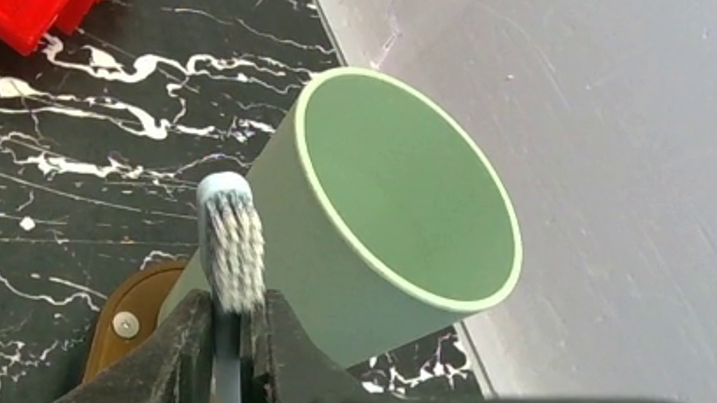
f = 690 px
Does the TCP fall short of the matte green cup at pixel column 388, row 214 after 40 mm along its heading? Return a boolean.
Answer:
True
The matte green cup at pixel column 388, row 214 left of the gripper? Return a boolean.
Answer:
False
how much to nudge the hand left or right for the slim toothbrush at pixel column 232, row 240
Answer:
2 mm right
